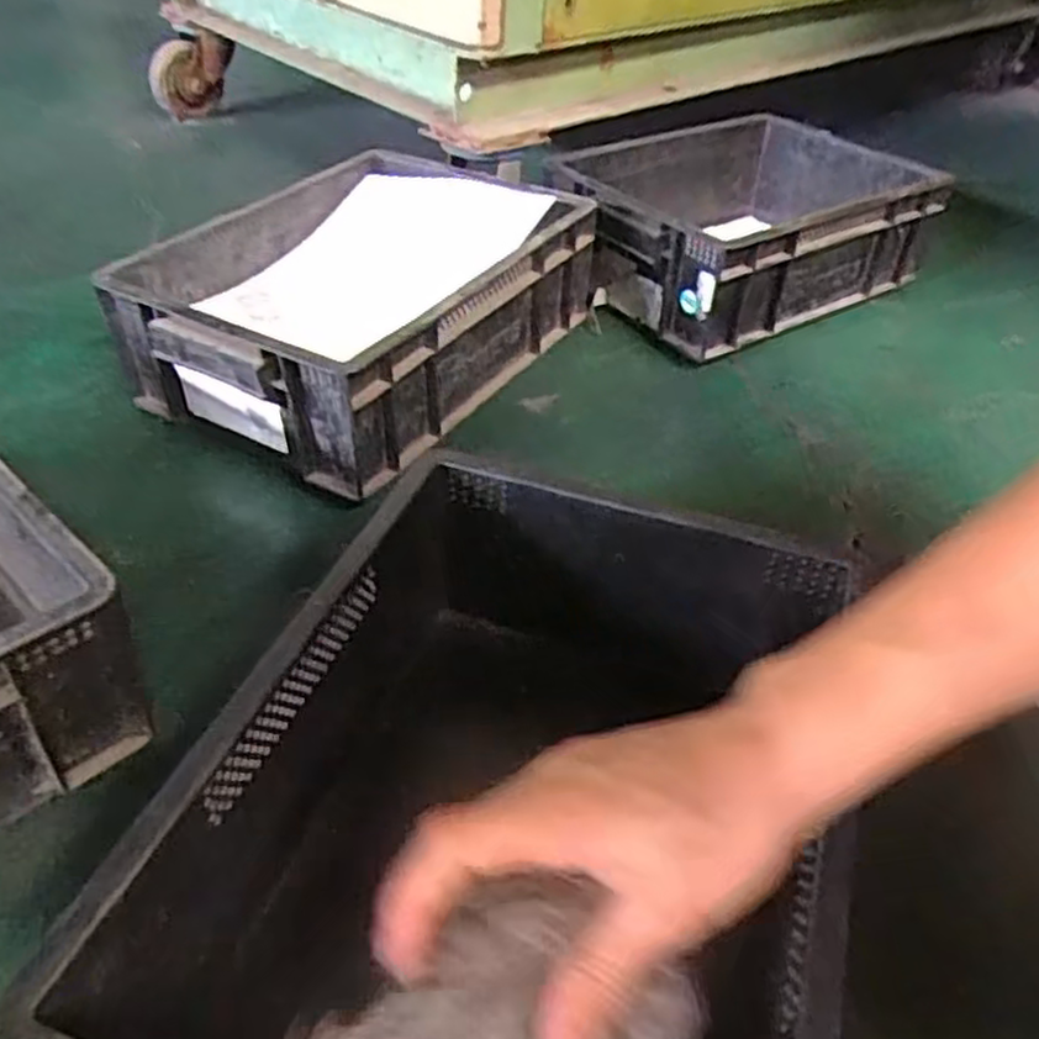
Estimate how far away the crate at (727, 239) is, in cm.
92.4
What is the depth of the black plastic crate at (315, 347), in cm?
73.5
